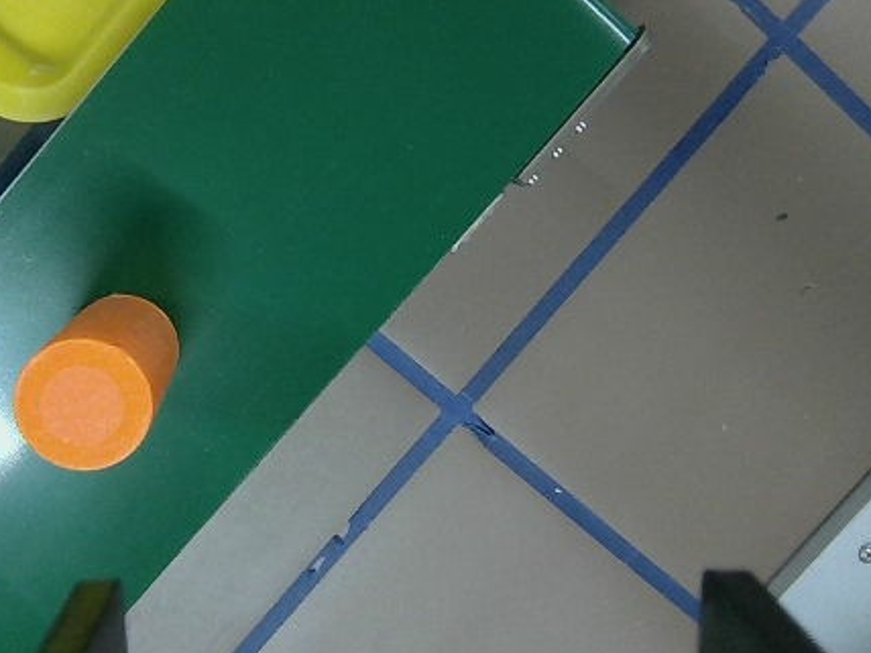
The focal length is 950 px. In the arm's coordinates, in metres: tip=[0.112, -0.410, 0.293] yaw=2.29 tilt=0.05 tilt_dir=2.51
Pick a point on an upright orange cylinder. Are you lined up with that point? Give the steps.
Upright orange cylinder: at (94, 383)
Spot straight below the gripper: (341, 351)
Error right in the image ~ -0.086 m
Error up in the image ~ 0.004 m
Image right, in the arm's axes = (cos(yaw), sin(yaw)) = (cos(2.29), sin(2.29)) = (-0.659, 0.752)
Image up, in the arm's axes = (-sin(yaw), cos(yaw)) = (-0.752, -0.659)
Move = error right * image right + error up * image up = -0.086 * (-0.659, 0.752) + 0.004 * (-0.752, -0.659) = (0.054, -0.067) m
New position = tip + move = (0.112, -0.410) + (0.054, -0.067) = (0.166, -0.477) m
Length of the move = sqrt(0.054**2 + (-0.067)**2) = 0.086 m
Lined up (within 0.02 m)? 0.086 >= 0.02, so no
